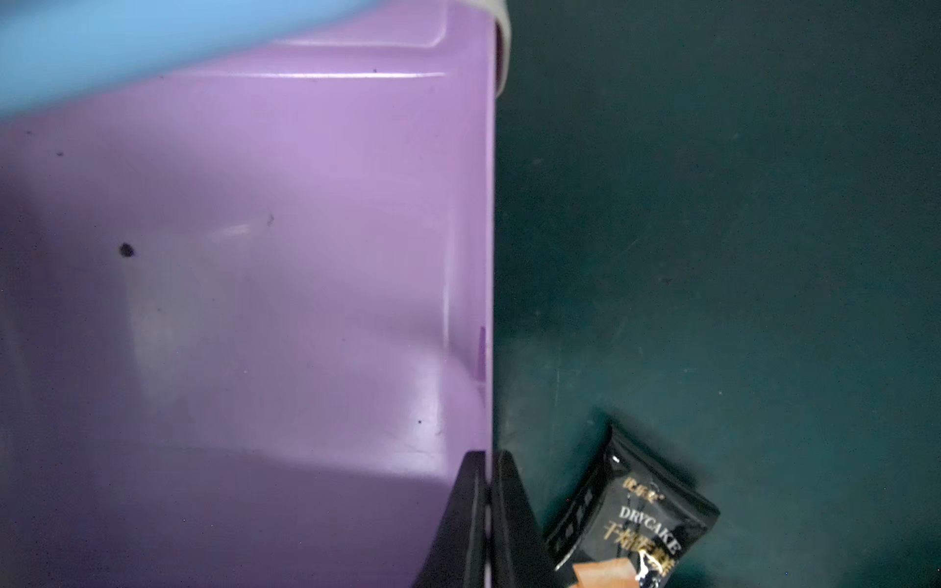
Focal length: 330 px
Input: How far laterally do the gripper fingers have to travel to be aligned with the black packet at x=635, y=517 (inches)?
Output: 2.4 right
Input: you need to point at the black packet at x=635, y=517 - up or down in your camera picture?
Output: down
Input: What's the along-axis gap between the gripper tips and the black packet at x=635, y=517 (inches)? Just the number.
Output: 0.6
